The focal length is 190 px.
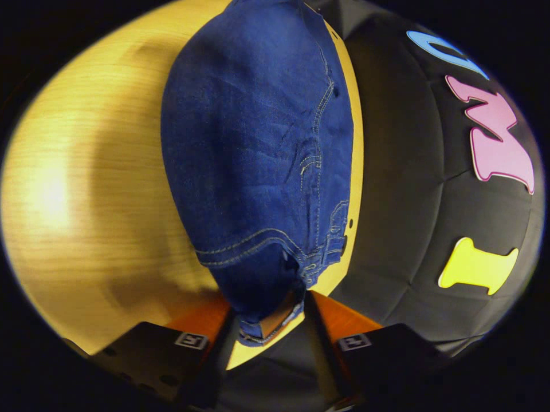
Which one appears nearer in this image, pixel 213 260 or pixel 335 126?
pixel 213 260

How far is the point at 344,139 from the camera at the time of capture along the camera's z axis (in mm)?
237

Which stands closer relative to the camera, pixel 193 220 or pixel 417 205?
pixel 193 220

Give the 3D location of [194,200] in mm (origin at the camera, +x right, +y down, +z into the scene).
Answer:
(-41, -3, 87)

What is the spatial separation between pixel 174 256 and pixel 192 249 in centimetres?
1.3

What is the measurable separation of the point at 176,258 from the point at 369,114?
0.60 metres

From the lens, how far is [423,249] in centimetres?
35.1

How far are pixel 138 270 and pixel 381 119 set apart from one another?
0.60 metres

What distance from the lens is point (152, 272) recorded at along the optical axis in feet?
0.27

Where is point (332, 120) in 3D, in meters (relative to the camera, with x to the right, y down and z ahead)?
(0.072, -0.122, 0.200)

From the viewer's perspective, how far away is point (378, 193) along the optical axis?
45.9 centimetres

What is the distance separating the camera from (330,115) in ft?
0.64

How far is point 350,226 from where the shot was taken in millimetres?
441

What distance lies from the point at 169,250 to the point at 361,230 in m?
0.53

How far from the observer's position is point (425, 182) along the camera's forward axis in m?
0.34

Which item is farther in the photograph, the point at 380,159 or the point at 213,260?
the point at 380,159

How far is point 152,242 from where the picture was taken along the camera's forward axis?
0.269ft

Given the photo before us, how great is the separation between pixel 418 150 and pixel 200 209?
1.677 ft

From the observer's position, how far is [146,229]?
79 millimetres

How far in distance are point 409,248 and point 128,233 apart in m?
0.55

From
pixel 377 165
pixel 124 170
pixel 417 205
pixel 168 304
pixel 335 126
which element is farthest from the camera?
pixel 377 165

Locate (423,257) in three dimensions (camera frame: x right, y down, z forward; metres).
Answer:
(0.396, 0.149, 0.349)

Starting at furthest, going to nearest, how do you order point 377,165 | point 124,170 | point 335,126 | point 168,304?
point 377,165 > point 335,126 > point 168,304 > point 124,170
